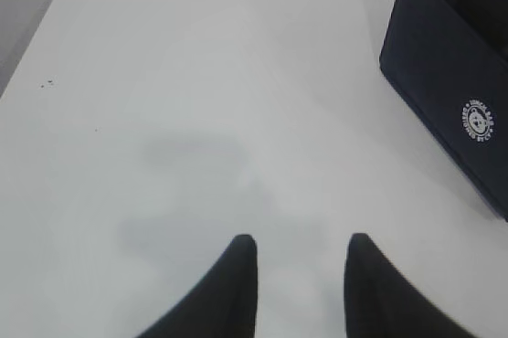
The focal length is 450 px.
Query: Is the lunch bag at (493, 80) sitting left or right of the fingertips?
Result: right
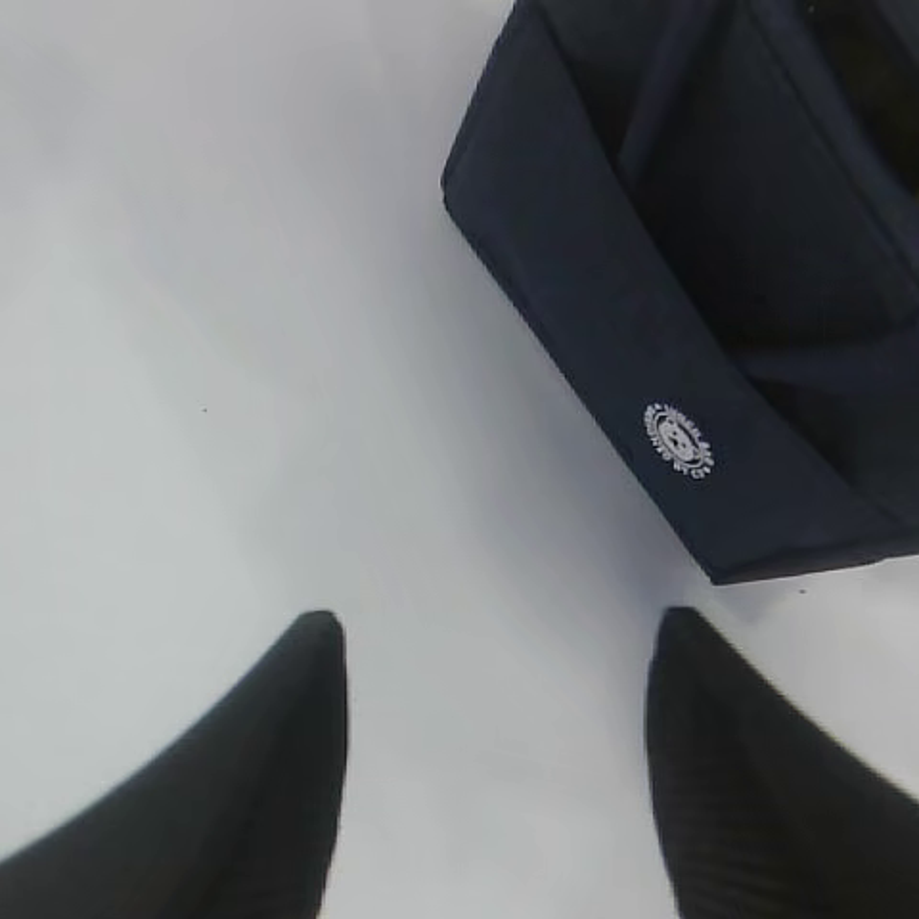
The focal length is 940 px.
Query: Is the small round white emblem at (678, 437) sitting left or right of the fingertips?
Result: right
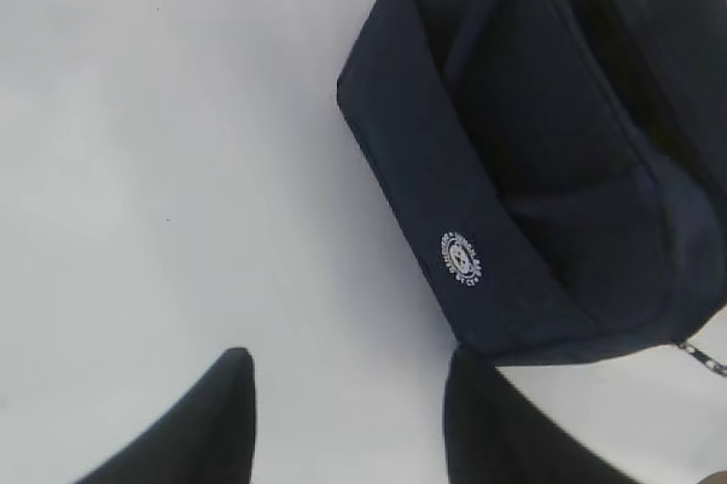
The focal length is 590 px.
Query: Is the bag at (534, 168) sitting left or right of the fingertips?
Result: right
